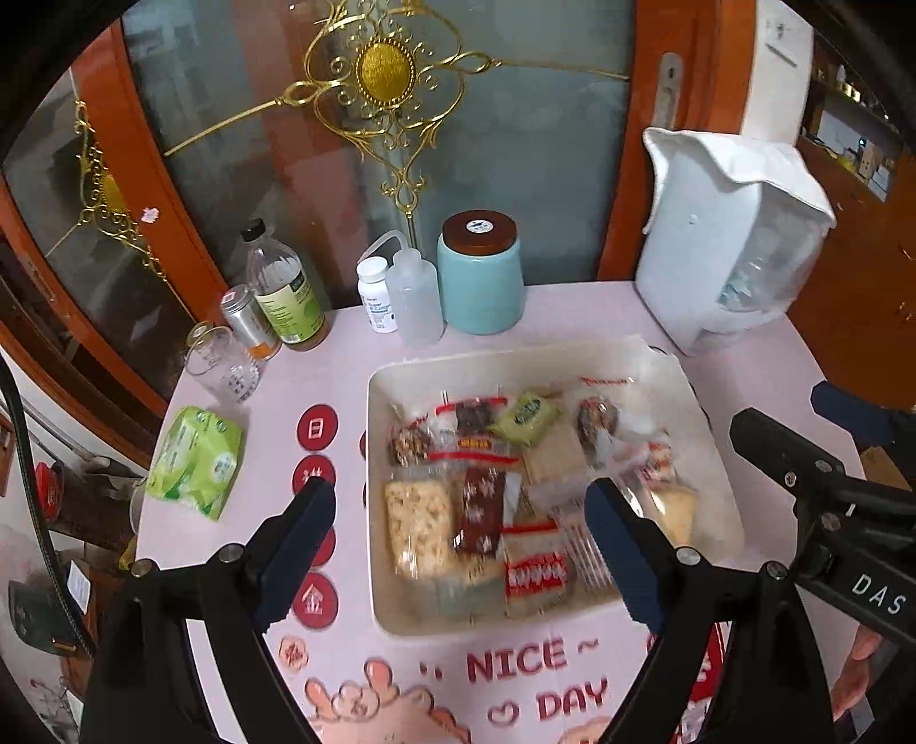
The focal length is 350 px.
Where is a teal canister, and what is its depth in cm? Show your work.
Pixel: (481, 283)
Edges: (439, 276), (521, 268)
Apparent span = sqrt((521 - 439)**2 + (276 - 268)**2) = 82 px
Physical span ~ 9.7 cm
Depth = focal length * physical span / apparent span = 350 * 9.7 / 82 = 41.4 cm
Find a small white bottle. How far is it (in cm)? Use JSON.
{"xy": [411, 280], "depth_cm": 37.8}
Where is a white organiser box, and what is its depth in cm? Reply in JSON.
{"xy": [411, 386], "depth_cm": 36.0}
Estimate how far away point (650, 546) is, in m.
0.074
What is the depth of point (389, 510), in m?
0.290
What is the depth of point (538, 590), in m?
0.256
